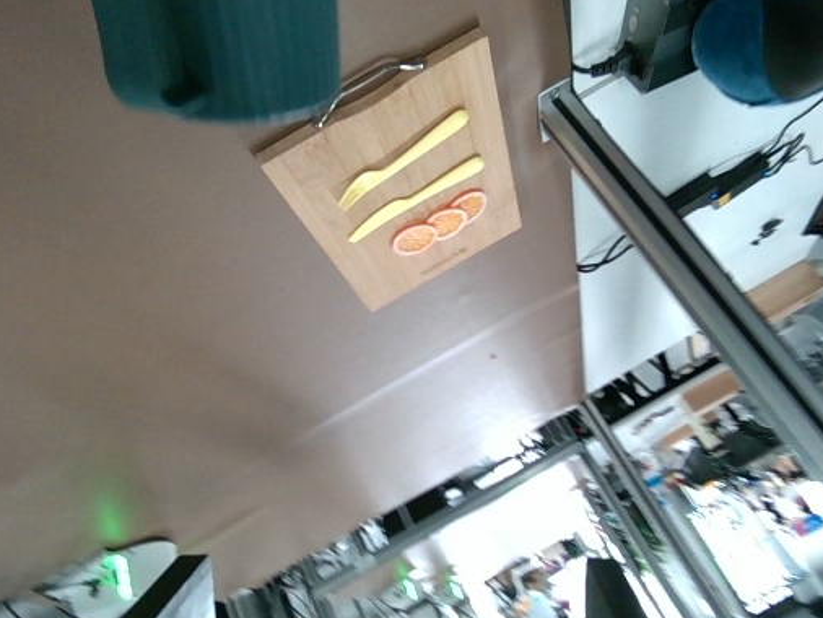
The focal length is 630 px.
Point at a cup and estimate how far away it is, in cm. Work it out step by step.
Location: (213, 31)
Opposite edges: (100, 40), (339, 40)
Apparent size = 339 - 100 = 239 px
Physical size ≈ 8.8 cm
Distance from the camera = focal length × physical size / apparent size = 630 × 8.8 / 239 = 23.2 cm
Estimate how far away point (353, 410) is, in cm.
114.4
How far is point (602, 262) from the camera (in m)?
1.104
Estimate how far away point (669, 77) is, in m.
0.687
